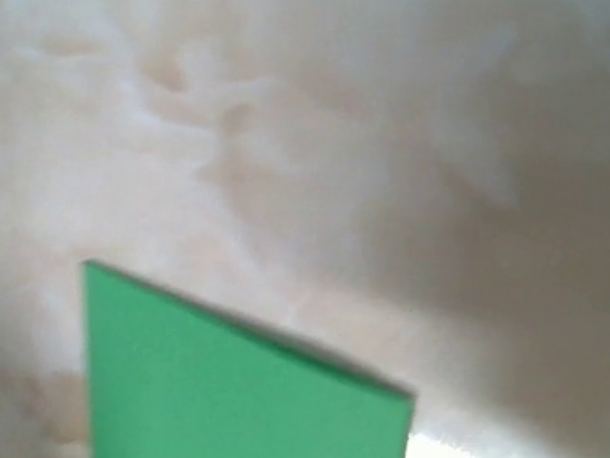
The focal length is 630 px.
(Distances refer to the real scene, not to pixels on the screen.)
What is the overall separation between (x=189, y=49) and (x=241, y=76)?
0.015 meters

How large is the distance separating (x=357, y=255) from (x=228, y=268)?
1.25 inches

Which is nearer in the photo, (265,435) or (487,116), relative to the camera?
(487,116)

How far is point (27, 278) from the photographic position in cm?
17.8

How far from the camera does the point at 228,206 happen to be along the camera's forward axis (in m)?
0.128

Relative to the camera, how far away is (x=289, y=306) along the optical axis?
12.4 centimetres

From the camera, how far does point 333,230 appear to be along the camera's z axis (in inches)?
4.52

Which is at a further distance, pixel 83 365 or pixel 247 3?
pixel 83 365

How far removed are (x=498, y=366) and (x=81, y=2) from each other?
4.63 inches

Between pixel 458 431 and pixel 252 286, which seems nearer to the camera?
pixel 458 431

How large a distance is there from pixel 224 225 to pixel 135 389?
0.058m

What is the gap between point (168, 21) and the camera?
12.8 centimetres

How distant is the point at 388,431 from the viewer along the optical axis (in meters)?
0.116

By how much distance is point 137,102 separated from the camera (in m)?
0.138

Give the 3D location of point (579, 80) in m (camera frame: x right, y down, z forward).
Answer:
(0.037, -0.020, 0.088)

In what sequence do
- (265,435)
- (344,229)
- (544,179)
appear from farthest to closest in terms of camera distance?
(265,435), (344,229), (544,179)

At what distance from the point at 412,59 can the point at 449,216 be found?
25 millimetres

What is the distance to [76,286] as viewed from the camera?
0.165m

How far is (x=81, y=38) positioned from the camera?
5.67 inches

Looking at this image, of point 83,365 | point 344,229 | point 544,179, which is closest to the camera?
point 544,179

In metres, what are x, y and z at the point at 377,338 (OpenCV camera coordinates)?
(0.013, 0.020, 0.114)

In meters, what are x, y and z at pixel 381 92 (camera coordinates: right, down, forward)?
(0.012, -0.022, 0.105)
